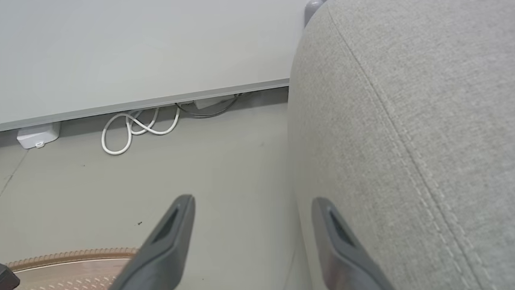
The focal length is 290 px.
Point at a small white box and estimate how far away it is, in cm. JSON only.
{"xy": [34, 135], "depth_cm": 73.4}
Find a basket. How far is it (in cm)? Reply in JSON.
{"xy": [66, 278], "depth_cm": 36.3}
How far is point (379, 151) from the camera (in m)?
0.175
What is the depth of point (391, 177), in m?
0.161
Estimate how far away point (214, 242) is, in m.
0.519
